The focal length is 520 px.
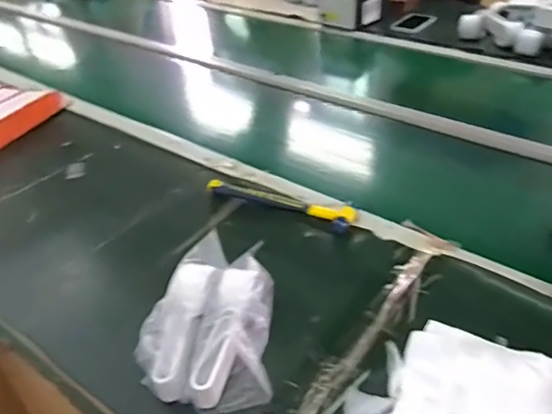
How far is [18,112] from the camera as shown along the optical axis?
1046 millimetres

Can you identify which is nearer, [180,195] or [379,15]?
[180,195]

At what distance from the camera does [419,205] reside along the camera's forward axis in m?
2.15

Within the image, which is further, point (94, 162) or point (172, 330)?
point (94, 162)

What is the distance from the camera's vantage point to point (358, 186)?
2.50 meters

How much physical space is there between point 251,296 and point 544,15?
109.4 centimetres

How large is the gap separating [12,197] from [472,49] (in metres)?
1.13

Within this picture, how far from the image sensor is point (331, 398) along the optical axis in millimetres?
538

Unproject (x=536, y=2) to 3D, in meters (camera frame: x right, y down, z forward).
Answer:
(0.657, -0.514, 1.292)

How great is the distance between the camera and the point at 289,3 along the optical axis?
1680 mm

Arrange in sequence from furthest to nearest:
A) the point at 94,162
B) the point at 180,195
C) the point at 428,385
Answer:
the point at 94,162
the point at 180,195
the point at 428,385

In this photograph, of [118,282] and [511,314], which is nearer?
[511,314]

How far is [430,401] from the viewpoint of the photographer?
0.47 meters

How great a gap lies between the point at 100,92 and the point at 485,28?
1.51 meters

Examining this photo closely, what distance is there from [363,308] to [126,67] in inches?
69.80

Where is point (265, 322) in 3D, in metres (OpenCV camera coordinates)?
(-0.012, 0.129, 0.582)

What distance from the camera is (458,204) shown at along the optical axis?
1968mm

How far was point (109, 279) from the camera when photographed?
0.75m

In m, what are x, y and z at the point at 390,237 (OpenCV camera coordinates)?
(0.164, 0.043, 0.741)

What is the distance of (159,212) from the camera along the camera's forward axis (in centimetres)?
83.4

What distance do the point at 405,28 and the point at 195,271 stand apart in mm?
1084

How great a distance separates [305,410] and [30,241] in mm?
498

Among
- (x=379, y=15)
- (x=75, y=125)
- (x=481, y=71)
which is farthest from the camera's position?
(x=481, y=71)
